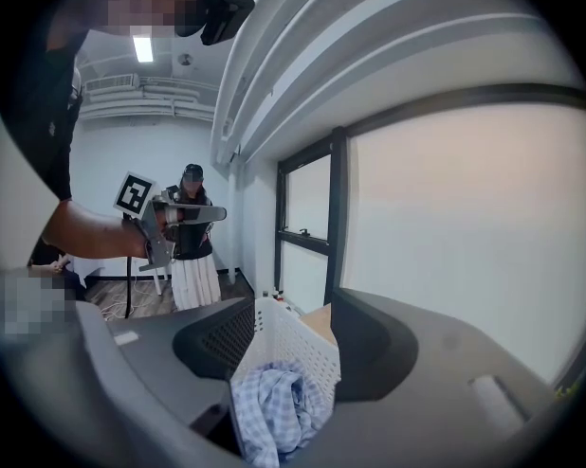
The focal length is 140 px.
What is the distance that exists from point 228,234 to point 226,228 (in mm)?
379

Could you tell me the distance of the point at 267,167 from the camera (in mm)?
1561

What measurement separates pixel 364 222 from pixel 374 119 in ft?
2.11

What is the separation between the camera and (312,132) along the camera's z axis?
922 mm

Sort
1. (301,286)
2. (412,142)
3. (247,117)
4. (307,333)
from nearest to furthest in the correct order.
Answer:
(307,333)
(412,142)
(247,117)
(301,286)

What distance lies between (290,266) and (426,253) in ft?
4.27

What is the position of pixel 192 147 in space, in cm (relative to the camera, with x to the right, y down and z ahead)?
(-163.0, -139.0, 181.2)

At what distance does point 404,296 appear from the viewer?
2.110 ft

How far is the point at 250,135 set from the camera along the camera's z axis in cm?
133.6

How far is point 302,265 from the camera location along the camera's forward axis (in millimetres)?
1427

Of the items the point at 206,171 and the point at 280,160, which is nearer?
the point at 280,160

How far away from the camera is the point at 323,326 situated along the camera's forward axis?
0.48 metres

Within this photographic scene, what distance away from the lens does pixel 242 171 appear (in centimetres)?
205.8

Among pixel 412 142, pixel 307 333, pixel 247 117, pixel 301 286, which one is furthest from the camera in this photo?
pixel 301 286

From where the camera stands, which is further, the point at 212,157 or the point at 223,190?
the point at 223,190

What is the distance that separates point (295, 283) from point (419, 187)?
141.5 centimetres

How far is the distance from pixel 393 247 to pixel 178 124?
317.1 centimetres

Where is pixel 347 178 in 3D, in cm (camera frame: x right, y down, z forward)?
(37.7, -38.2, 90.9)

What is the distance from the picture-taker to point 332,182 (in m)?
0.94

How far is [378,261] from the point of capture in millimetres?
786

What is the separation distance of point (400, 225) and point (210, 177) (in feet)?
8.38

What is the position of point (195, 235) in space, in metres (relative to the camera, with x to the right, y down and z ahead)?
(-0.186, 0.004, 0.245)

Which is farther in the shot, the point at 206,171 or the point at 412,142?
the point at 206,171
